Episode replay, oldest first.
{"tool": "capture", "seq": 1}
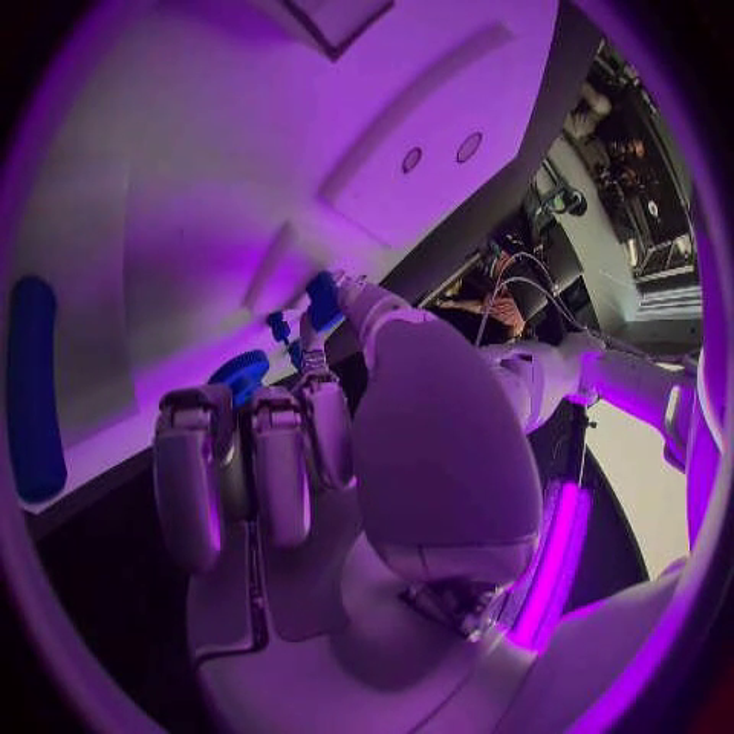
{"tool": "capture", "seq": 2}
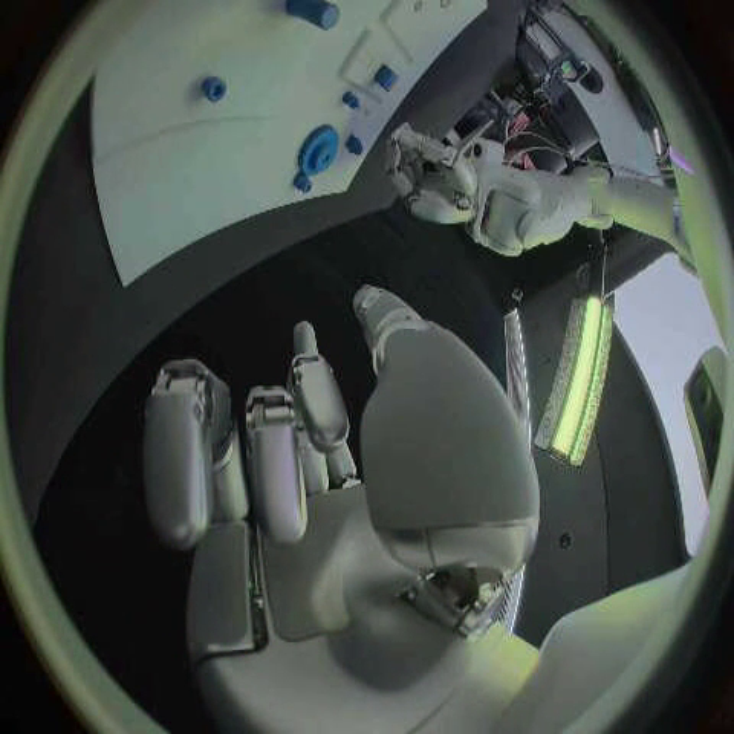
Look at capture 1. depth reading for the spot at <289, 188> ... 68 mm.
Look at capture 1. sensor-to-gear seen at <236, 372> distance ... 146 mm.
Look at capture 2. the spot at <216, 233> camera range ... 192 mm.
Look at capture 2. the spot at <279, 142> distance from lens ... 159 mm.
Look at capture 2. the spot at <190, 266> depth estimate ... 189 mm.
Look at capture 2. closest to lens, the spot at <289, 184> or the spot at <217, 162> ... The spot at <217, 162>.
